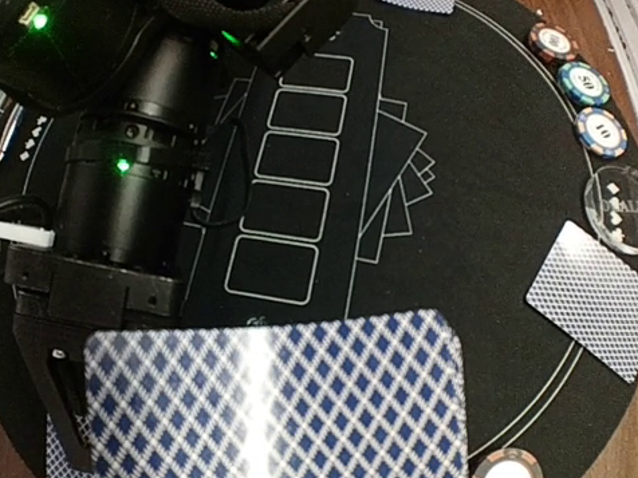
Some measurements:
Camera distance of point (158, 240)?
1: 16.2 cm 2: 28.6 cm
1: 16.2 cm
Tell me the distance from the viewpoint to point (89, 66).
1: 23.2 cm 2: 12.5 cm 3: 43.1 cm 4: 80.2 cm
2: 12.5 cm
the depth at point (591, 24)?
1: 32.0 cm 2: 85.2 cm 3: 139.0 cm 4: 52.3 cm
1: 32.0 cm
